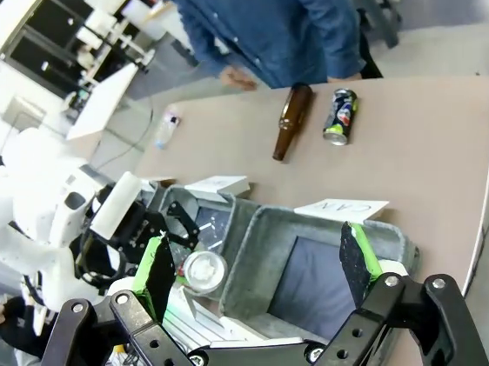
In this image, the depth of the dark can is roughly 627 millimeters.
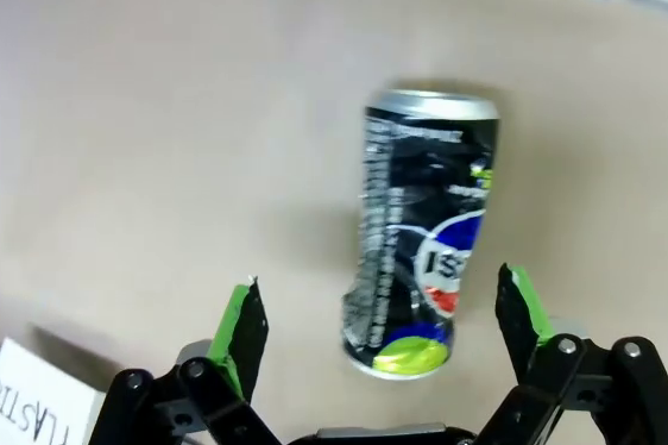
In this image, the depth of the dark can is roughly 147 millimeters.
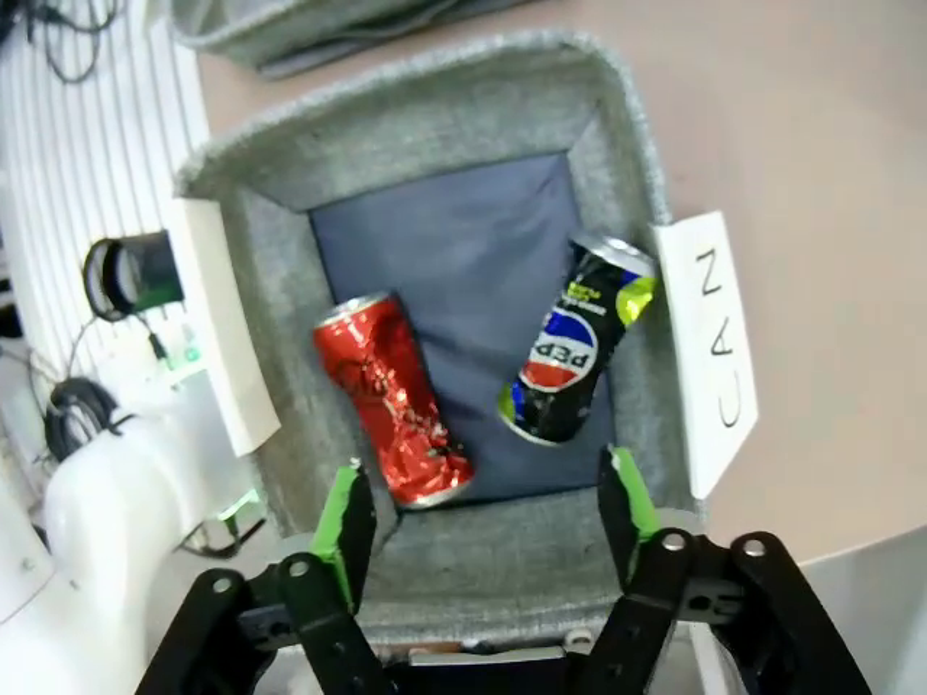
In this image, the depth of the dark can at x=545, y=404 is roughly 293 millimeters.
